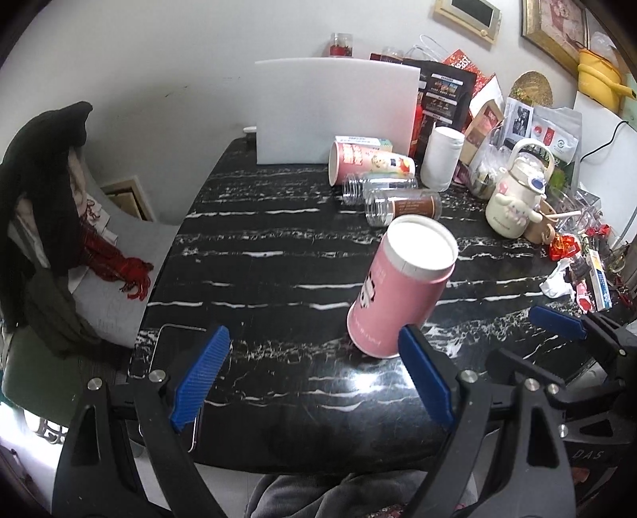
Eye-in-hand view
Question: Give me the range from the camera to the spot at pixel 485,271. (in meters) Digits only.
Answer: 0.328

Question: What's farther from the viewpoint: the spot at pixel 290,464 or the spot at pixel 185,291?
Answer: spot at pixel 185,291

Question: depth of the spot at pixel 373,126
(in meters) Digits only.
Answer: 0.473

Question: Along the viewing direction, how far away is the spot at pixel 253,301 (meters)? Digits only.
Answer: 0.297

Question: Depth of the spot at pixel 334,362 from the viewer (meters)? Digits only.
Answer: 0.246

